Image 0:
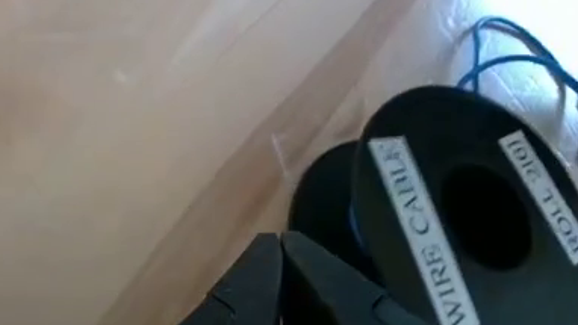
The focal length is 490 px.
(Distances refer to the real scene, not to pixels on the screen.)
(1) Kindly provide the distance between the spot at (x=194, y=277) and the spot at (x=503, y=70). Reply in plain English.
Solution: My estimate is 0.146 metres.
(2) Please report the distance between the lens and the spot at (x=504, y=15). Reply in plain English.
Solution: Somewhere near 0.213 metres.
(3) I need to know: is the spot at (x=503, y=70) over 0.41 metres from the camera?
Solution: no
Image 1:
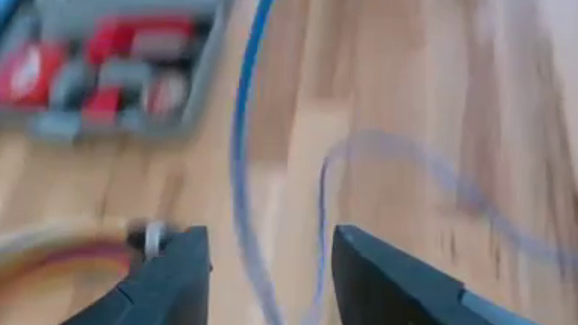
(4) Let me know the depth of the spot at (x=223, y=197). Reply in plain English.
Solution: 0.328 metres or so.
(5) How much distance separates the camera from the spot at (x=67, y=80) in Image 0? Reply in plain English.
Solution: 0.112 metres, roughly.
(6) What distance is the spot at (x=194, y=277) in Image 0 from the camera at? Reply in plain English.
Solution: Maybe 0.109 metres.
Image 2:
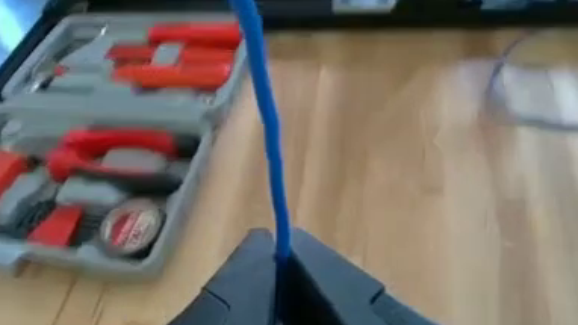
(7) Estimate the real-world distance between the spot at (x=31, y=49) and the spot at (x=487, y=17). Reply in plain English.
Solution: Estimated: 0.395 metres.
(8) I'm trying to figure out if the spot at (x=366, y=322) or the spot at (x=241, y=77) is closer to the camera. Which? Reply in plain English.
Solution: The spot at (x=366, y=322) is in front.
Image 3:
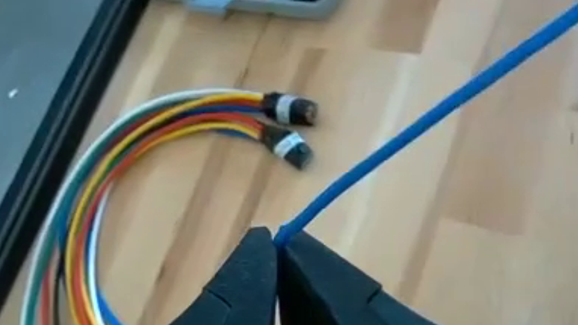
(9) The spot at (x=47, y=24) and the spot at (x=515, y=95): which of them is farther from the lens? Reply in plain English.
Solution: It would be the spot at (x=47, y=24).
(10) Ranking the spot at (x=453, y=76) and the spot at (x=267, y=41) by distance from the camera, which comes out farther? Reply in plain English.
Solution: The more distant is the spot at (x=267, y=41).
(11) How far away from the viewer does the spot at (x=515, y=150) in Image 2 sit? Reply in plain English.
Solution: The camera is 0.327 metres from the spot at (x=515, y=150) in Image 2.
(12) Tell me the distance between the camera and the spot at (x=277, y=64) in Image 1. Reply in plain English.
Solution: The depth is 0.375 metres.
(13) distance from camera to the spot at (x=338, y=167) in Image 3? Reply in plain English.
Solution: I'd estimate 0.345 metres.
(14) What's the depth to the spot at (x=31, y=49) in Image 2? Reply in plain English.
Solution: I'd estimate 0.432 metres.
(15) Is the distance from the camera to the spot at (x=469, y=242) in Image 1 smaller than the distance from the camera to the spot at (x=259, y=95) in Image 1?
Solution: yes
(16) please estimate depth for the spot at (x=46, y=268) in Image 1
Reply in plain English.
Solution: Its depth is about 0.313 metres.
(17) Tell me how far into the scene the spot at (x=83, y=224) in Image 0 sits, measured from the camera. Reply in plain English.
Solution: Around 0.102 metres.
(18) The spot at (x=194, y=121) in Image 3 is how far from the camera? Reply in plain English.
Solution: Roughly 0.386 metres.
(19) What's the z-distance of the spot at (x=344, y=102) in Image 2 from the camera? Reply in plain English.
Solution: Somewhere near 0.371 metres.
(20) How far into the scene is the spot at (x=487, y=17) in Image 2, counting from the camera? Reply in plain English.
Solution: I'd estimate 0.405 metres.
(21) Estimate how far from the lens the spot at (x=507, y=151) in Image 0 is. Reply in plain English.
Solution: About 0.122 metres from the camera.
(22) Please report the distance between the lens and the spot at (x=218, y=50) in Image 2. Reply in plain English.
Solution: The camera is 0.400 metres from the spot at (x=218, y=50) in Image 2.
